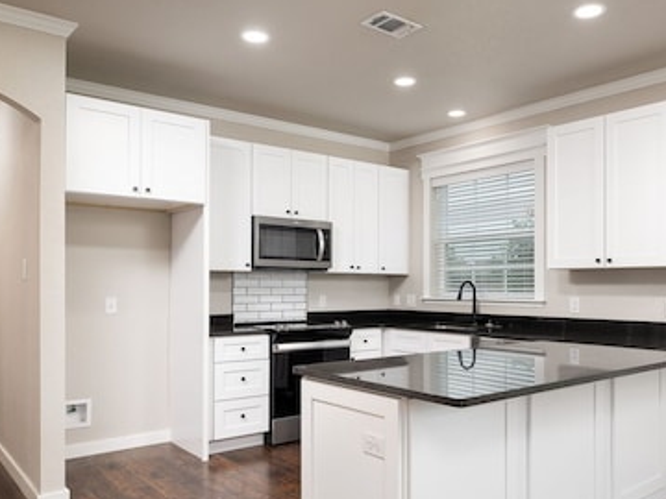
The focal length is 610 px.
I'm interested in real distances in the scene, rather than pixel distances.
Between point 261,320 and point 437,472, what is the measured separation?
3264 mm

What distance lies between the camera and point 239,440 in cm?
457

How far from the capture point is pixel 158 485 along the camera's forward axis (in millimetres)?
3745

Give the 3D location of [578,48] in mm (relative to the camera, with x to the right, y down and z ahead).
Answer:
(1516, -1233, 3732)

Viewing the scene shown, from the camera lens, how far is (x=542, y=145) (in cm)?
481

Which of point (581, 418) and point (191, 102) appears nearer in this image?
point (581, 418)

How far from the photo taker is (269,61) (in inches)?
160

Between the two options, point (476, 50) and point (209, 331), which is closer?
point (476, 50)

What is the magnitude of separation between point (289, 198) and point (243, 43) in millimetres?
1594

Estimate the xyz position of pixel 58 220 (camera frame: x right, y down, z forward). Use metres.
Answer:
(-1.52, -0.15, 3.50)

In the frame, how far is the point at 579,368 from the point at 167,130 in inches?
120

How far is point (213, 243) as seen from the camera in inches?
186

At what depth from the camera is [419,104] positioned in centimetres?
494

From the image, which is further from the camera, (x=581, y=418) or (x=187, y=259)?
(x=187, y=259)

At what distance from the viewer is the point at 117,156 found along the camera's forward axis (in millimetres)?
4003

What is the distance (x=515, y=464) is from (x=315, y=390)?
33.8 inches

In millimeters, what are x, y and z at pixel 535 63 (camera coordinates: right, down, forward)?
(1341, -1220, 4002)

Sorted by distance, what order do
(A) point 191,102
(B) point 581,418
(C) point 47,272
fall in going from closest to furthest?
(B) point 581,418 → (C) point 47,272 → (A) point 191,102

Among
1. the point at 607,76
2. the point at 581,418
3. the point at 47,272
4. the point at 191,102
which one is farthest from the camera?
the point at 191,102

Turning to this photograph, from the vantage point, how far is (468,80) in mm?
4350

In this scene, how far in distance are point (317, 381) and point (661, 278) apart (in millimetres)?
2773

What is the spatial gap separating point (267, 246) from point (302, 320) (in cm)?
86

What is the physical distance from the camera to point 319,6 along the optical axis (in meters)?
3.26
